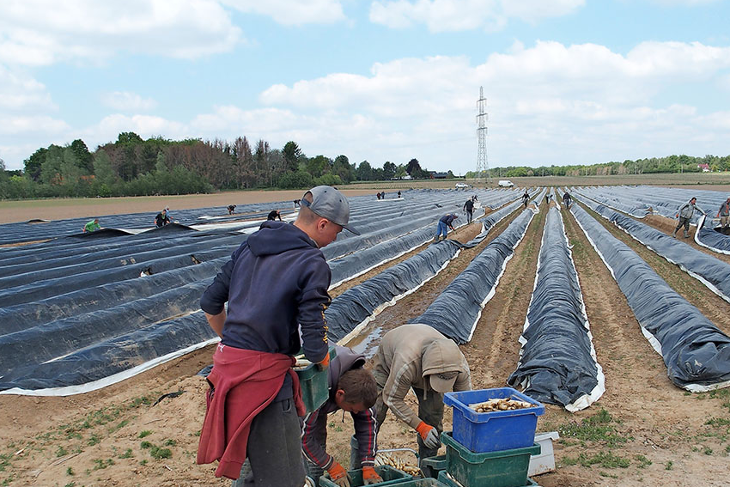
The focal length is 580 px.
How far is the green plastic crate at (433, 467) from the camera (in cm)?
477.3
